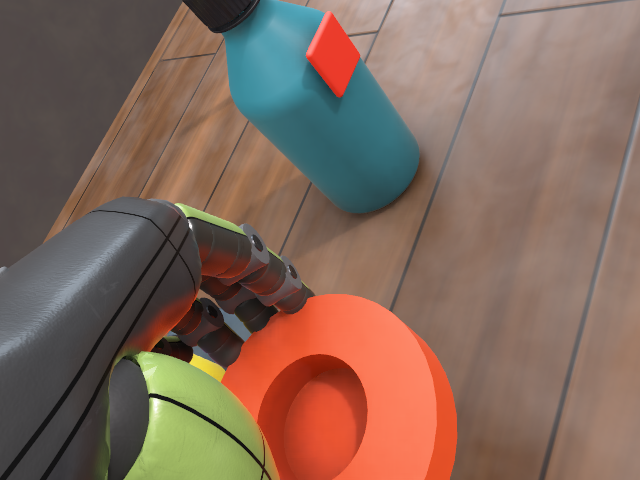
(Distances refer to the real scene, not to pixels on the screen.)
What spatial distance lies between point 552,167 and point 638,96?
5.7 centimetres

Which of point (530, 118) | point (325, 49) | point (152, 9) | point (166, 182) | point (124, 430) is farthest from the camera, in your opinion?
point (152, 9)

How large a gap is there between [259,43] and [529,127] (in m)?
0.17

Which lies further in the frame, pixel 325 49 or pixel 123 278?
pixel 325 49

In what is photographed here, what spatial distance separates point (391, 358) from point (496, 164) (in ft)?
0.61

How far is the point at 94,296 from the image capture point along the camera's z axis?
97 millimetres

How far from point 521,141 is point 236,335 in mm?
207

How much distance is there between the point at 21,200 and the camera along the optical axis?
1.77 metres

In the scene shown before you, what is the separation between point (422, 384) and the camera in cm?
17.0

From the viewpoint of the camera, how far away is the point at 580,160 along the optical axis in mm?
297

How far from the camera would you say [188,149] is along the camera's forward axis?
0.51 meters

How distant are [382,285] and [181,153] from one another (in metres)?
0.27

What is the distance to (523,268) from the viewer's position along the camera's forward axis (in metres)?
0.29

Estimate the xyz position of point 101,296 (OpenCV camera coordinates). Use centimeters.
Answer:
(-3.9, 1.0, 9.8)

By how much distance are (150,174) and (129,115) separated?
120 millimetres

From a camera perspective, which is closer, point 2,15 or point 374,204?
point 374,204

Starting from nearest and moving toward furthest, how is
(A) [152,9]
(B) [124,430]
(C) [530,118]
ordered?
(B) [124,430], (C) [530,118], (A) [152,9]

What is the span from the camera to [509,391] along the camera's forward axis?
263mm

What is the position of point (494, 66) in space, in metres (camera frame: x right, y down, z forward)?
(0.114, -0.113, 0.360)

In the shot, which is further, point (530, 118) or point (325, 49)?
point (530, 118)

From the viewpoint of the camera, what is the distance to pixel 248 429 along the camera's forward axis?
0.350 ft

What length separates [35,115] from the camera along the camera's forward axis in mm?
1768

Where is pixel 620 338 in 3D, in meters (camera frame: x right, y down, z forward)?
(0.135, 0.044, 0.248)
